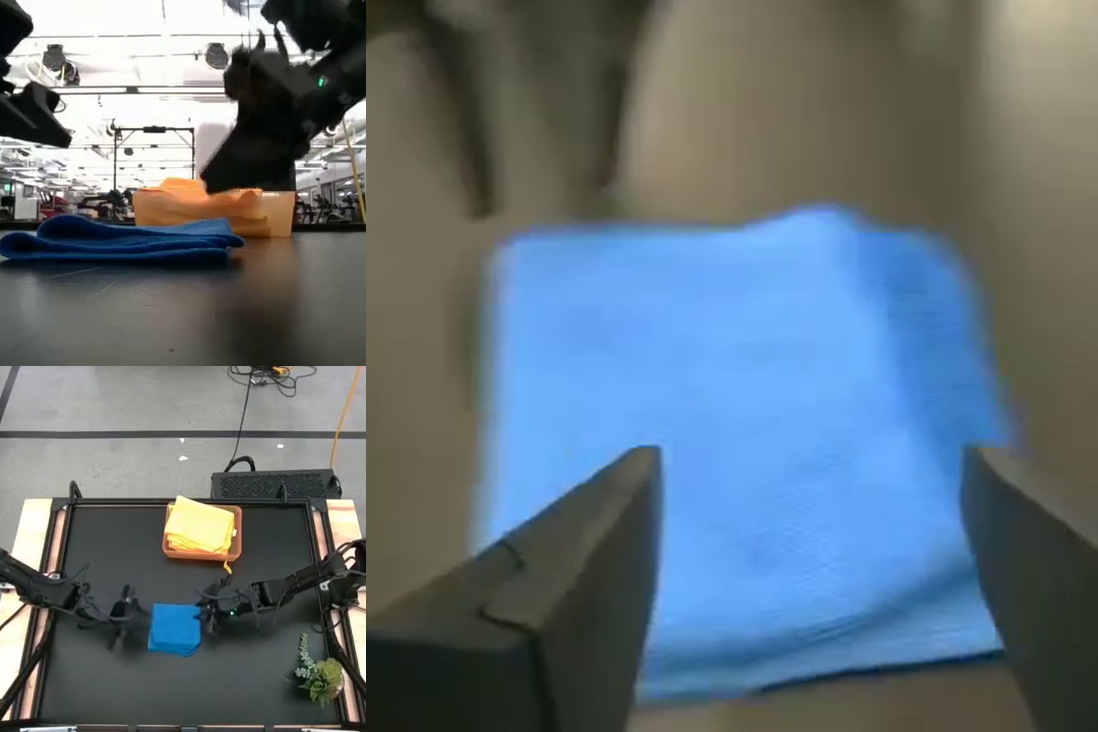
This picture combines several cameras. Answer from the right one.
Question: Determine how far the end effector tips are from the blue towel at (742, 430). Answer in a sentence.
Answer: From the end effector fingertips to the blue towel at (742, 430) it is 11.5 centimetres.

